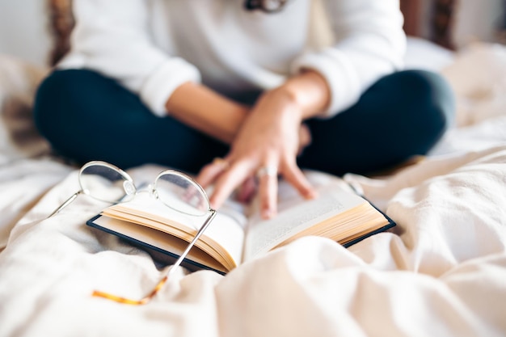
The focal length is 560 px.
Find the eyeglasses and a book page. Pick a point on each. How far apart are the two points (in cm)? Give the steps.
Eyeglasses: at (161, 190), depth ≈ 52.2 cm
Book page: at (187, 225), depth ≈ 48.6 cm
Gap in the image plane ≈ 4.1 cm
Depth gap = 52.2 - 48.6 = 3.6 cm
Straight-line distance = √(gap in the image plane² + depth gap²) = √(4.1² + 3.6²) = 5.5 cm
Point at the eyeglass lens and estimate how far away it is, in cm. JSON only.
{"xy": [106, 183], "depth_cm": 54.9}
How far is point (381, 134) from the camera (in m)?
0.705
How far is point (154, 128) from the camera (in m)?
0.735
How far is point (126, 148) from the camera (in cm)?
72.6
